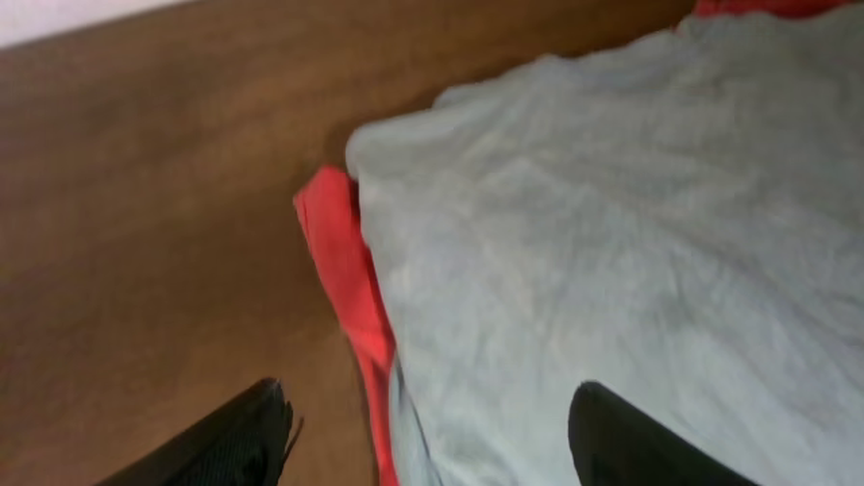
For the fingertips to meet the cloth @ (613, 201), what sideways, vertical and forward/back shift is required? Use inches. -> right 3.4, up 0.1 and forward 5.0
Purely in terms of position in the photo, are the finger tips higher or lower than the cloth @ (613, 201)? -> lower
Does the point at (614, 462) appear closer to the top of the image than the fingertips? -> no
